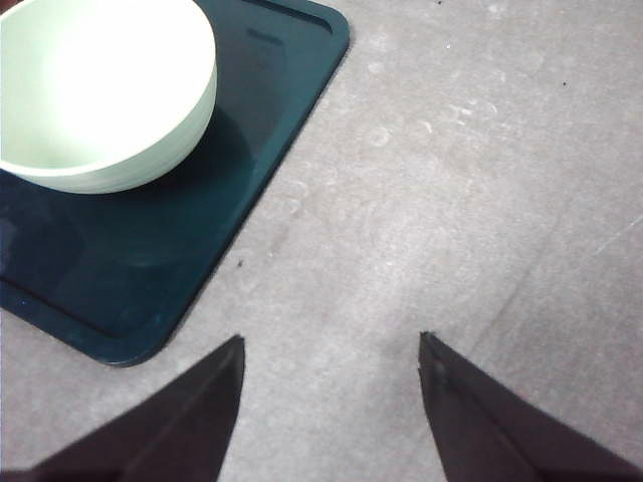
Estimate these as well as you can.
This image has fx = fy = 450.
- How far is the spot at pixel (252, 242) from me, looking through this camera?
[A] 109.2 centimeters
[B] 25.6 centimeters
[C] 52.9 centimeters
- [B] 25.6 centimeters
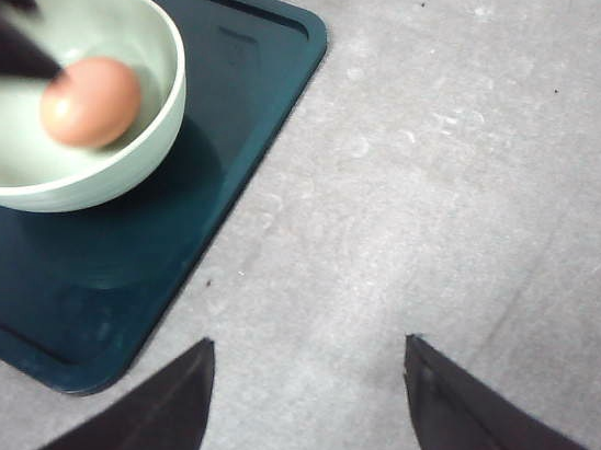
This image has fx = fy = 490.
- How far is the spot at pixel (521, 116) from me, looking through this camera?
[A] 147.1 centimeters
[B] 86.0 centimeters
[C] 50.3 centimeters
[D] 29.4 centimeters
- [D] 29.4 centimeters
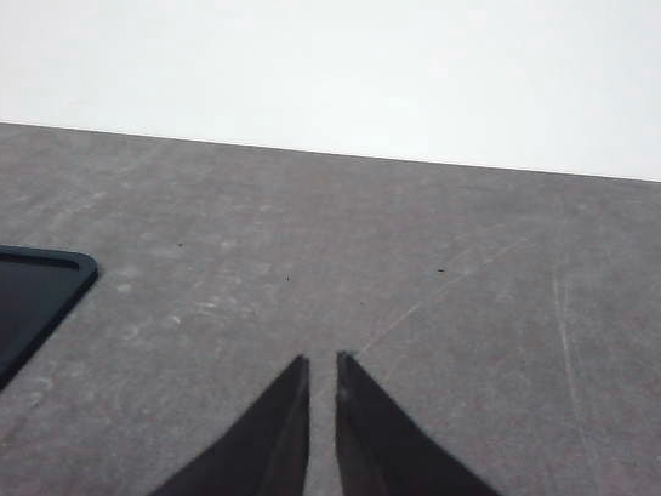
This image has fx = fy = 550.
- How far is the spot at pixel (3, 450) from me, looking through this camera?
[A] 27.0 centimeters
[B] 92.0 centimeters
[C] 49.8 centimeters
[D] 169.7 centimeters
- [A] 27.0 centimeters
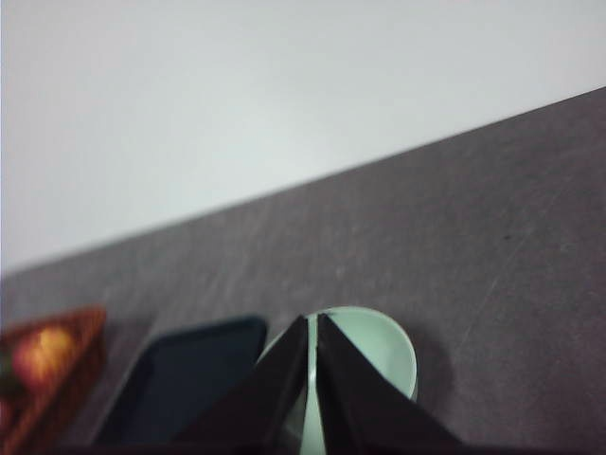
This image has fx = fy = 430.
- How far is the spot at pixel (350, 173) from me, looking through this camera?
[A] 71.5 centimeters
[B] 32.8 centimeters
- [A] 71.5 centimeters
